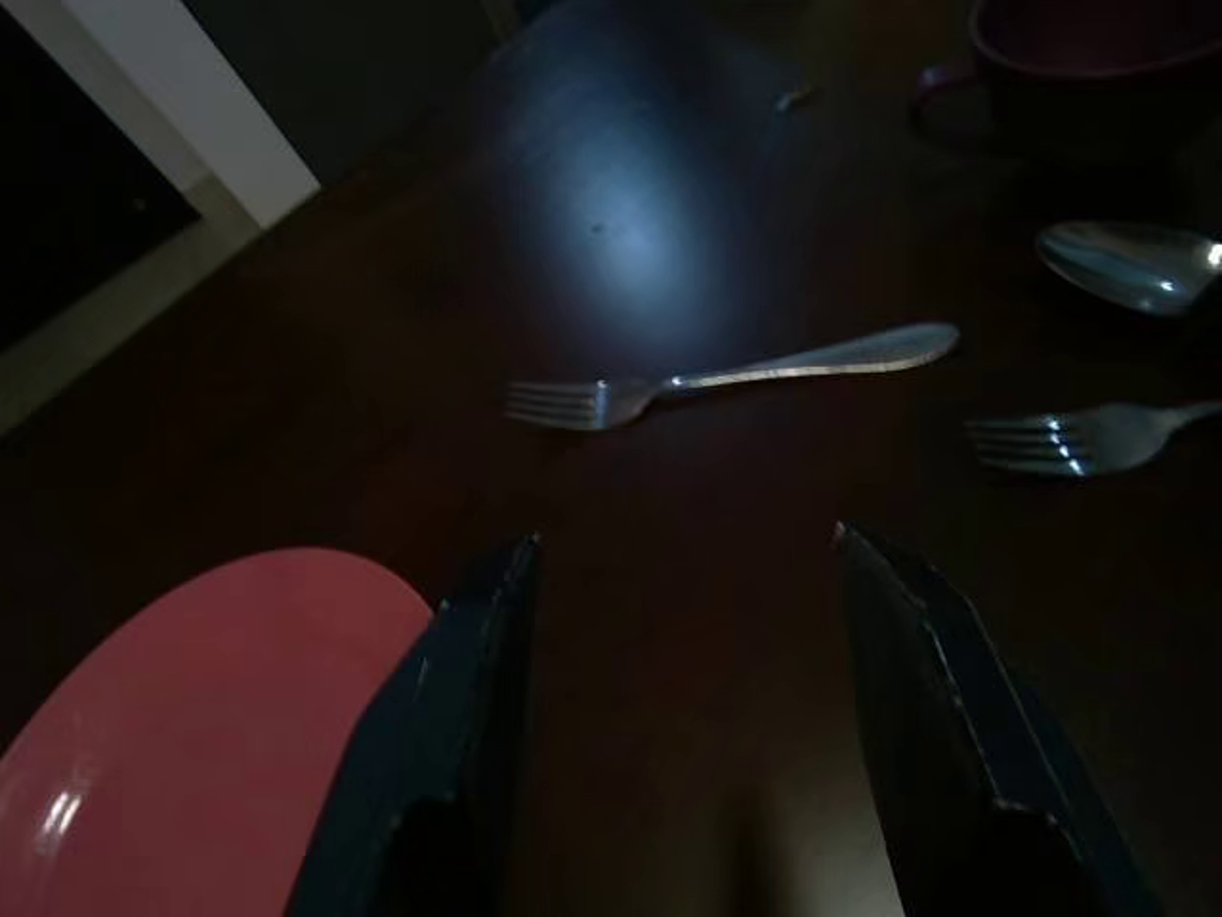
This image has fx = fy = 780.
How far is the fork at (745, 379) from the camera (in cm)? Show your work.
Physical span: about 17.3 cm
Edges: (506, 414), (952, 349)
Span in pixels = sqrt((952 - 506)^2 + (414 - 349)^2) = 451 px
Depth = focal length * physical span / span in pixels = 780 * 17.3 / 451 = 29.9 cm
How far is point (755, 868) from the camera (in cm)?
19.3
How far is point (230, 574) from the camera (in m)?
0.32
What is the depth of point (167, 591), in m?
0.34
